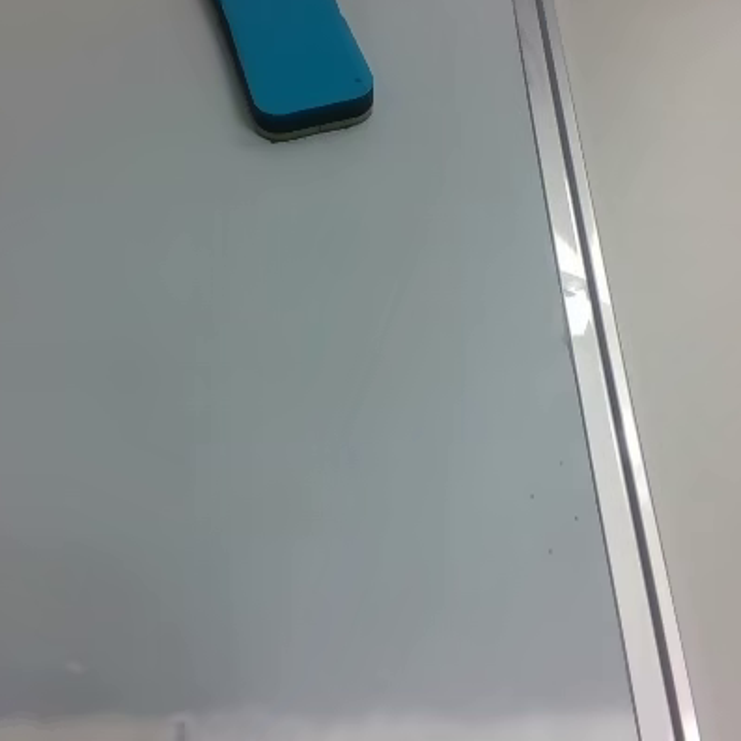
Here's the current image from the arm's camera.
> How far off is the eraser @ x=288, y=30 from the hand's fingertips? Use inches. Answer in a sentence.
The eraser @ x=288, y=30 is located 15.7 inches from the end effector's fingertips.
